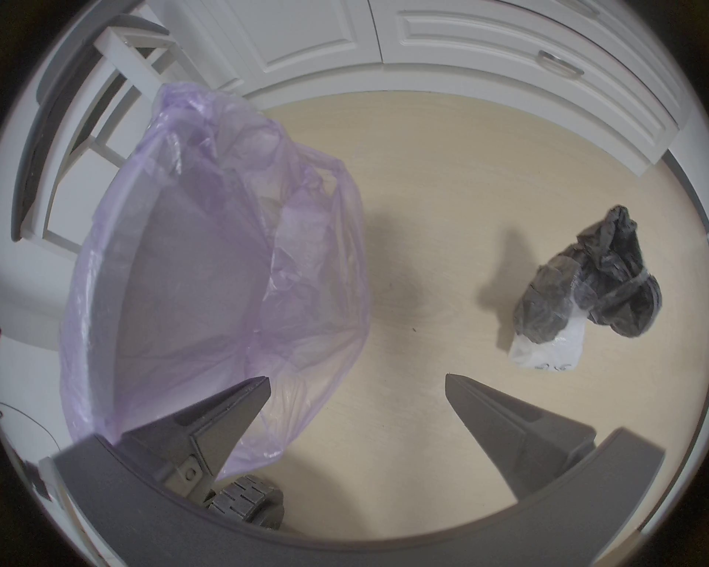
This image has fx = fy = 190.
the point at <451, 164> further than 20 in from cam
No.
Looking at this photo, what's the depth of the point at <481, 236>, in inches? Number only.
9.2
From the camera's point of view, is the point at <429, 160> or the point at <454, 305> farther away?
point at <429, 160>
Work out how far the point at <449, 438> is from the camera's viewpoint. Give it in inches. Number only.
7.2
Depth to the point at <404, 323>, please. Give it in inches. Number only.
9.2
